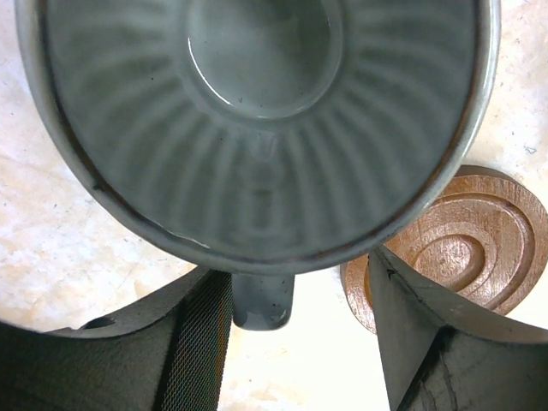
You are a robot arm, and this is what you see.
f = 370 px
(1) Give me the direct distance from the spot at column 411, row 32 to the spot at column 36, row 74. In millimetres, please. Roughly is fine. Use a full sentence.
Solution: The straight-line distance between the spot at column 411, row 32 and the spot at column 36, row 74 is 78 millimetres.
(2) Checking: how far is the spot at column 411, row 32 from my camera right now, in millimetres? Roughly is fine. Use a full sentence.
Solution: The spot at column 411, row 32 has a depth from the camera of 85 millimetres.
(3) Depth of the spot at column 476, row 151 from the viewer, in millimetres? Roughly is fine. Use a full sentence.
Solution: Relative to the camera, the spot at column 476, row 151 sits at a depth of 165 millimetres.
